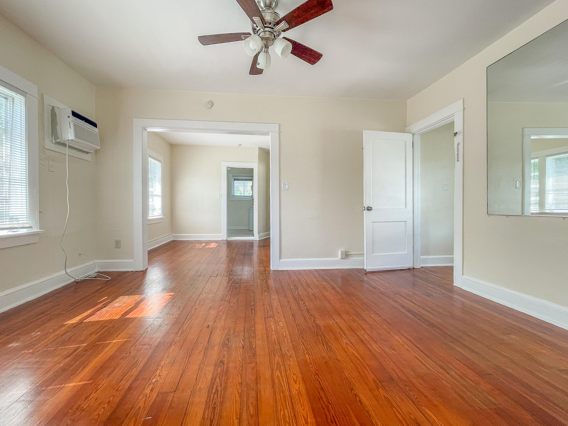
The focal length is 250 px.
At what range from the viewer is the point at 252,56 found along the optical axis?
8.41ft

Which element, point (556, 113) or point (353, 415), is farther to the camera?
point (556, 113)

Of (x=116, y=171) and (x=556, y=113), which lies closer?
(x=556, y=113)

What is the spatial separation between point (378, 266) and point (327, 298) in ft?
4.51

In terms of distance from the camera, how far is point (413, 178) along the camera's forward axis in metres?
3.66

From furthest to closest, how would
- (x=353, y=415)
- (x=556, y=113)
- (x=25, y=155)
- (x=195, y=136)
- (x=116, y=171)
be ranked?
1. (x=195, y=136)
2. (x=116, y=171)
3. (x=25, y=155)
4. (x=556, y=113)
5. (x=353, y=415)

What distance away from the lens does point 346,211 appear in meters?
3.71

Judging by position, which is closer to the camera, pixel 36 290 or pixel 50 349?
pixel 50 349

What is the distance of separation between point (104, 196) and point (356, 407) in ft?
12.2

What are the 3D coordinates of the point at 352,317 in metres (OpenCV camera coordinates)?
(0.55, 0.83, 2.01)

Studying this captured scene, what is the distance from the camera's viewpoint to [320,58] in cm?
214

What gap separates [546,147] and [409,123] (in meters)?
1.94

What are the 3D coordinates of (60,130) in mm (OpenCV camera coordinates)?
(-2350, -866, 2678)

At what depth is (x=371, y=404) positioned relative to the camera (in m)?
1.11

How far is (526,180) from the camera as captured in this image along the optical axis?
6.91 feet

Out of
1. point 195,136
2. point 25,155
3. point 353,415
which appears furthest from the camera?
point 195,136

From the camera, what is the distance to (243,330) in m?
1.80

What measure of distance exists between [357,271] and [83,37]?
3.94 metres

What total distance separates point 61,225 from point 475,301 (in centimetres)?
432

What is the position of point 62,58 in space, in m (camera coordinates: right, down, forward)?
(-2.36, -1.65, 2.71)

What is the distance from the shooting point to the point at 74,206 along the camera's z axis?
3021 millimetres

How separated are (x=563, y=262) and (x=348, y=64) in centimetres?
257

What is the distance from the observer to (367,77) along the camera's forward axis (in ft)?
10.0
